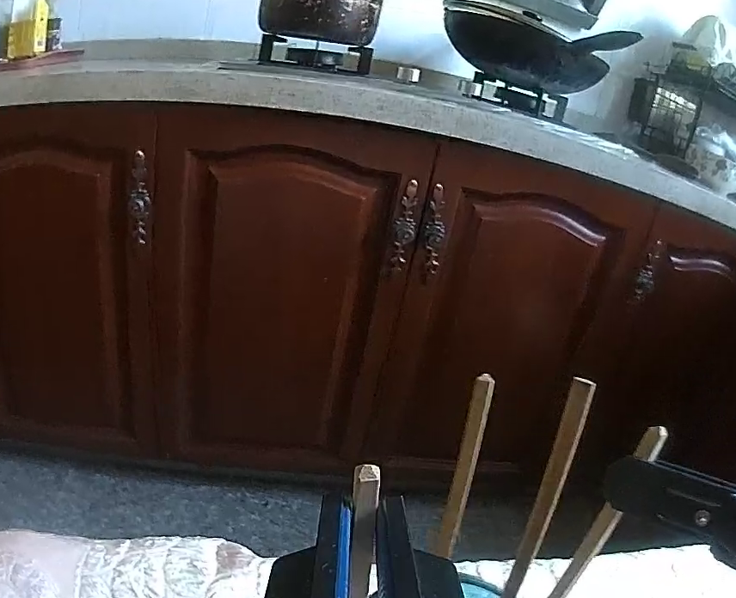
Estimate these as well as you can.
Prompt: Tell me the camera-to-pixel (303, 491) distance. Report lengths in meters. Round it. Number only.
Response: 1.06

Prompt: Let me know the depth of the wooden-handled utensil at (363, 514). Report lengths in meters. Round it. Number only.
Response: 0.11

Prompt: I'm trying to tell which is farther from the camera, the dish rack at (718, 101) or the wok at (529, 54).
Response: dish rack

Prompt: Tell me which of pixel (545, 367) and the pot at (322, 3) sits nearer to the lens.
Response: pot at (322, 3)

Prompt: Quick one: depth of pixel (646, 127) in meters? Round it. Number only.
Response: 1.25

